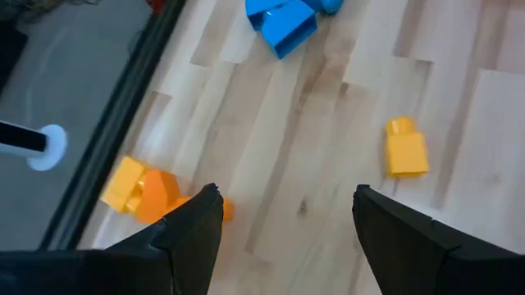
Query: Sorting the small yellow block @ 407,161 and the blue block @ 289,27 by pixel x in ascending order, which comes first, the blue block @ 289,27 or the small yellow block @ 407,161?
Result: The blue block
Query: Taking x to grow rightward, would the offset dx = x_object - x_centre for the small yellow block @ 407,161 be negative or positive?
Result: Positive
Query: Cropping away the lower part of the picture bit by bit, which of the small yellow block @ 407,161 or the blue block @ 289,27 is the last to remain?
Result: The blue block
Query: Scanning the photo from top to bottom, which of the blue block @ 289,27 or the small yellow block @ 407,161 would you reach first?
Result: The blue block
